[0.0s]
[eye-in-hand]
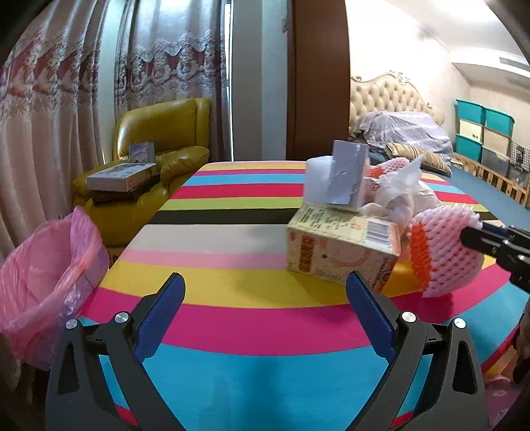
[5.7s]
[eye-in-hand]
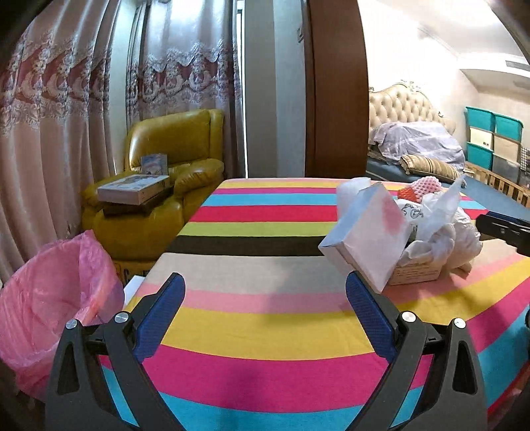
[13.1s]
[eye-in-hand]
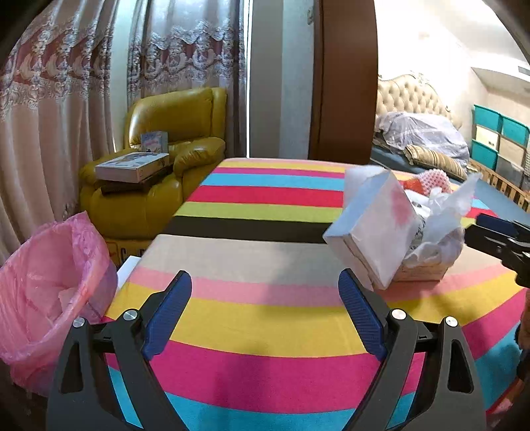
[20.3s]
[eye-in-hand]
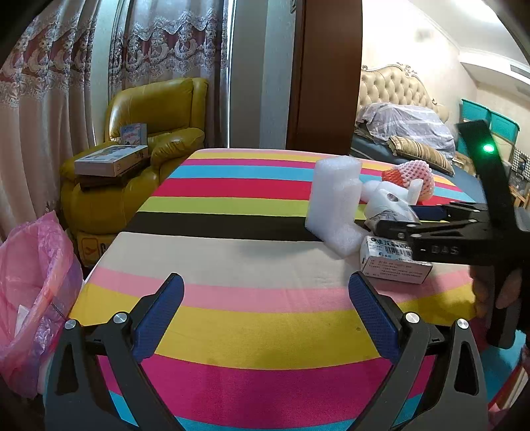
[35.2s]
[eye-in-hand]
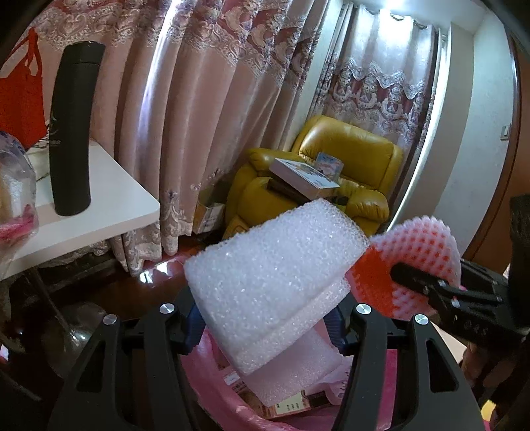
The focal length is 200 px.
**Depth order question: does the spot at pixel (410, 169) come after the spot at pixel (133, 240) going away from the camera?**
Yes.

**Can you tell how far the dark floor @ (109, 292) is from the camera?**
710 mm.

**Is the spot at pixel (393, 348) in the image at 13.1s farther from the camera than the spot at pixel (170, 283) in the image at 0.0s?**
No.

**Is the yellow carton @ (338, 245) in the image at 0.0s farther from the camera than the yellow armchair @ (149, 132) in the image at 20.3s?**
No.

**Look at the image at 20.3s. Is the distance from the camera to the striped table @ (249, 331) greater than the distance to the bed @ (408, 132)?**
No.

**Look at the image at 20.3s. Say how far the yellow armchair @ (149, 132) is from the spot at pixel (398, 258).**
1523 mm.

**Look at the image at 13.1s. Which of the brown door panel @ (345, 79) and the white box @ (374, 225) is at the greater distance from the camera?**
The brown door panel.

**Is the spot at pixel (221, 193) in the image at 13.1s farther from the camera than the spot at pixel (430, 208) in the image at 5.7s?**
Yes.

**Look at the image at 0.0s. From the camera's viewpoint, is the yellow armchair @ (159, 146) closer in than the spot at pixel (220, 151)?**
Yes.

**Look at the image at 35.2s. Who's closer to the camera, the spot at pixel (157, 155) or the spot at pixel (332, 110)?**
The spot at pixel (157, 155).

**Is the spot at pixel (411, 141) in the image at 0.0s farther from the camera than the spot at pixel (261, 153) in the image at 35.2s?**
Yes.

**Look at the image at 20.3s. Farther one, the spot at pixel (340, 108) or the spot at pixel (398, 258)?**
The spot at pixel (340, 108).

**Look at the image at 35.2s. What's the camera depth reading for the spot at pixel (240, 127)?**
1140 mm.

